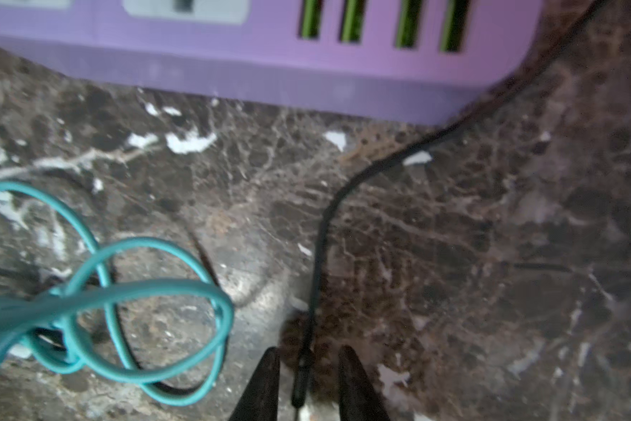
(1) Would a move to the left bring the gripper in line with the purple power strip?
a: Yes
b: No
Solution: a
